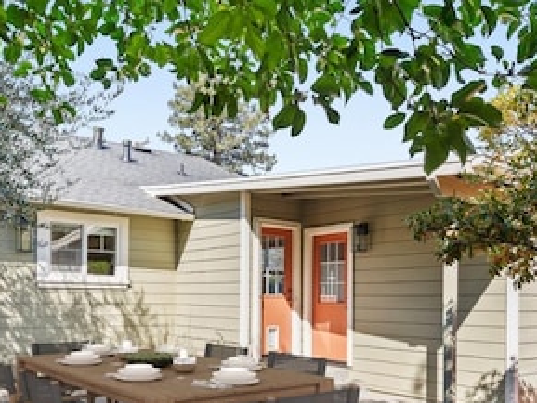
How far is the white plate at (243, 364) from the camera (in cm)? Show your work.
Edges: (220, 363), (261, 366)
Physical span ≈ 31.5 cm
Span in the image = √((261 - 220)² + (366 - 363)²) = 41 px
Focal length ≈ 590 px
Depth = focal length · physical span / span in the image = 590 · 31.5 / 41 = 453.3 cm
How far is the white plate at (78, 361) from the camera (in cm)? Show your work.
Edges: (60, 361), (101, 361)
Physical span ≈ 32.5 cm
Span in the image = 101 - 60 = 41 px
Depth = focal length · physical span / span in the image = 590 · 32.5 / 41 = 467.7 cm
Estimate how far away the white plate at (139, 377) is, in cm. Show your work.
Edges: (111, 377), (161, 375)
Physical span ≈ 32.8 cm
Span in the image = √((161 - 111)² + (377 - 375)²) = 50 px
Depth = focal length · physical span / span in the image = 590 · 32.8 / 50 = 387.0 cm
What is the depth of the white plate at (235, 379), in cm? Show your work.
Edges: (211, 379), (258, 378)
Physical span ≈ 30.1 cm
Span in the image = √((258 - 211)² + (379 - 378)²) = 47 px
Depth = focal length · physical span / span in the image = 590 · 30.1 / 47 = 377.9 cm
